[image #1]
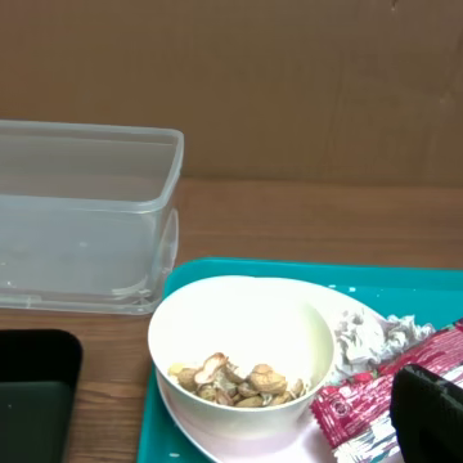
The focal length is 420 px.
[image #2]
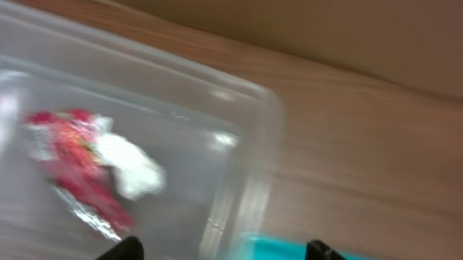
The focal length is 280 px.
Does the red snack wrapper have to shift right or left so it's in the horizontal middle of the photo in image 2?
Right
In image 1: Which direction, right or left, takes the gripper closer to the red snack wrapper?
Right
